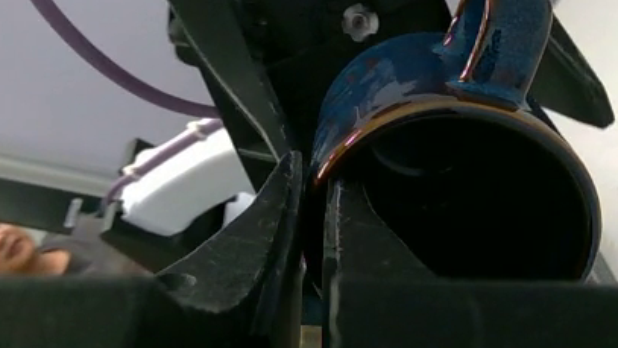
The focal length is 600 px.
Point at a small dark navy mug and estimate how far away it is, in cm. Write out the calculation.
Position in the image: (466, 116)
Edge pixels: (313, 176), (548, 120)
Size in pixels = sqrt((548 - 313)**2 + (176 - 120)**2) = 242 px
Actual size ~ 5.0 cm
Distance = focal length * actual size / size in pixels = 600 * 5.0 / 242 = 12.4 cm
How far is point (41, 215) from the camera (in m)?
0.95
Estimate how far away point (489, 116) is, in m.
0.12
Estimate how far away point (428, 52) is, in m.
0.14
